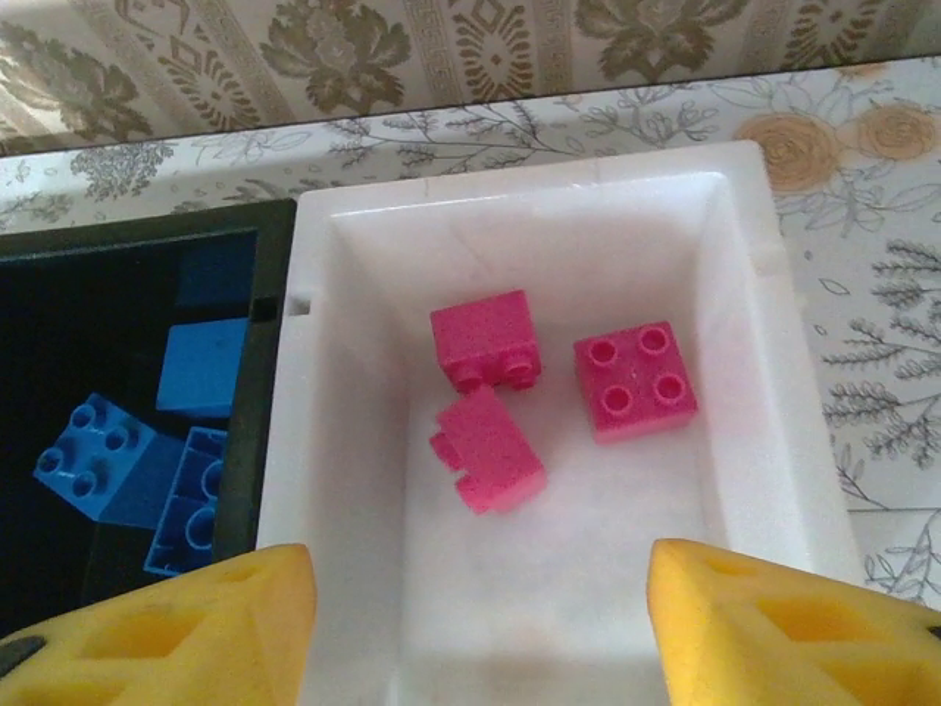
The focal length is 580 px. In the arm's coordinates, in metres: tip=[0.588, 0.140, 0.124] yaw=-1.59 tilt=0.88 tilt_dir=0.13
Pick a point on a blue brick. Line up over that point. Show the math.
Blue brick: at (203, 352)
Spot straight below the gripper: (537, 590)
Gap right in the picture ≈ -0.108 m
Gap up in the picture ≈ 0.078 m
Picture right, in the arm's axes = (cos(yaw), sin(yaw)) = (cos(-1.59), sin(-1.59)) = (-0.019, -1.000)
Picture up, in the arm's axes = (-sin(yaw), cos(yaw)) = (1.000, -0.019)
Move = gap right × picture right + gap up × picture up = -0.108 × (-0.019, -1.000) + 0.078 × (1.000, -0.019) = (0.080, 0.107) m
Target = tip + move = (0.588, 0.140) + (0.080, 0.107) = (0.668, 0.247) m
Length of the move = √(0.080² + 0.107²) = 0.134 m
Lined up to begin with (within 0.02 m)? 0.134 ≥ 0.02, so no
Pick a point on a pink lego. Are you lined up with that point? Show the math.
Pink lego: at (632, 371)
Spot straight below the gripper: (537, 590)
Gap right in the picture ≈ 0.036 m
Gap up in the picture ≈ 0.062 m
Picture right, in the arm's axes = (cos(yaw), sin(yaw)) = (cos(-1.59), sin(-1.59)) = (-0.019, -1.000)
Picture up, in the arm's axes = (-sin(yaw), cos(yaw)) = (1.000, -0.019)
Move = gap right × picture right + gap up × picture up = 0.036 × (-0.019, -1.000) + 0.062 × (1.000, -0.019) = (0.061, -0.037) m
Target = tip + move = (0.588, 0.140) + (0.061, -0.037) = (0.649, 0.103) m
Length of the move = √(0.061² + (-0.037)²) = 0.071 m
Lined up (within 0.02 m)? 0.071 ≥ 0.02, so no
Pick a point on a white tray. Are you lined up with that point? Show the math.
White tray: at (452, 606)
Spot straight below the gripper: (537, 590)
Gap right in the picture ≈ -0.028 m
Gap up in the picture ≈ -0.005 m
Picture right, in the arm's axes = (cos(yaw), sin(yaw)) = (cos(-1.59), sin(-1.59)) = (-0.019, -1.000)
Picture up, in the arm's axes = (-sin(yaw), cos(yaw)) = (1.000, -0.019)
Move = gap right × picture right + gap up × picture up = -0.028 × (-0.019, -1.000) + (-0.005) × (1.000, -0.019) = (-0.004, 0.028) m
Target = tip + move = (0.588, 0.140) + (-0.004, 0.028) = (0.584, 0.168) m
Length of the move = √((-0.004)² + 0.028²) = 0.028 m
Lined up (within 0.02 m)? 0.028 ≥ 0.02, so no
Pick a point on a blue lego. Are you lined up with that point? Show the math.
Blue lego: at (109, 464)
Spot straight below the gripper: (537, 590)
Gap right in the picture ≈ -0.130 m
Gap up in the picture ≈ 0.039 m
Picture right, in the arm's axes = (cos(yaw), sin(yaw)) = (cos(-1.59), sin(-1.59)) = (-0.019, -1.000)
Picture up, in the arm's axes = (-sin(yaw), cos(yaw)) = (1.000, -0.019)
Move = gap right × picture right + gap up × picture up = -0.130 × (-0.019, -1.000) + 0.039 × (1.000, -0.019) = (0.041, 0.129) m
Target = tip + move = (0.588, 0.140) + (0.041, 0.129) = (0.629, 0.269) m
Length of the move = √(0.041² + 0.129²) = 0.135 m
Lined up (within 0.02 m)? 0.135 ≥ 0.02, so no
